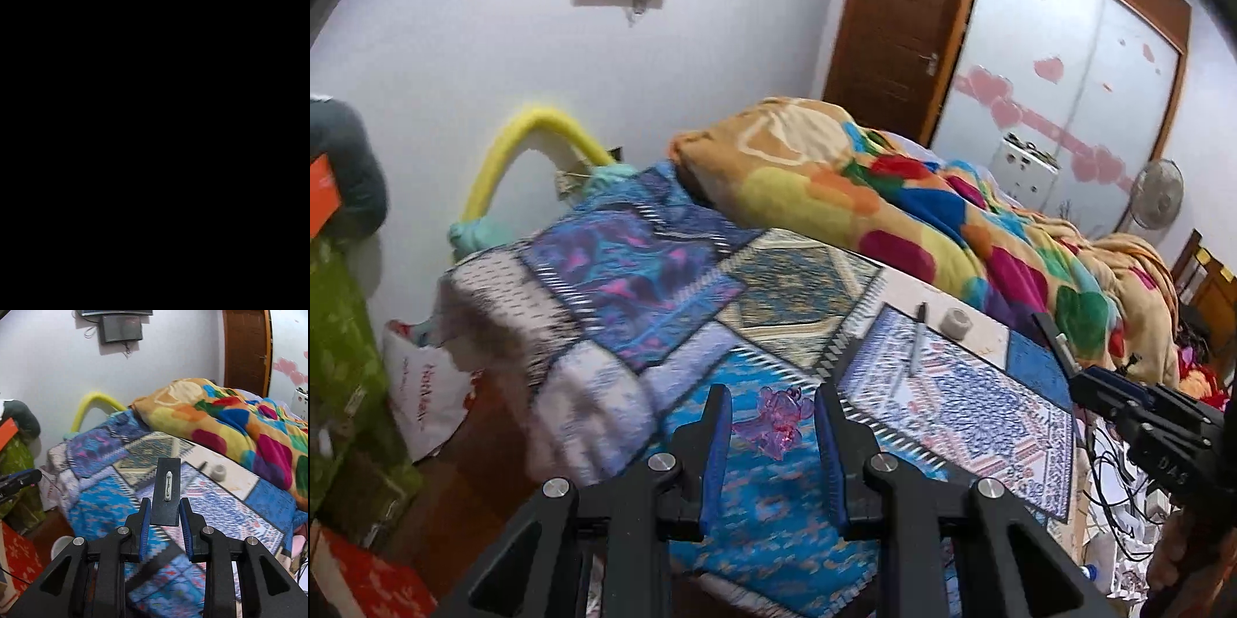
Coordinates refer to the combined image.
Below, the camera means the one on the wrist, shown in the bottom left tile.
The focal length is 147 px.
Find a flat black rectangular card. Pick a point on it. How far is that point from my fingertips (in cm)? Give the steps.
Where the fingertips would meet: at (164, 507), depth ≈ 12.9 cm
Flat black rectangular card: at (167, 491), depth ≈ 12.8 cm
Forward = object depth − fingertip depth = 12.8 − 12.9 = -0.1 cm
Right of the fingertips ≈ 0.3 cm
Down from the fingertips ≈ -1.5 cm
Distance = √(forward² + right² + down²) = √((-0.1)² + 0.3² + (-1.5)²) = 1.5 cm
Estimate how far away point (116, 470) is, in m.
0.41
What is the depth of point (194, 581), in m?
0.19
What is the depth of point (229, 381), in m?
2.19
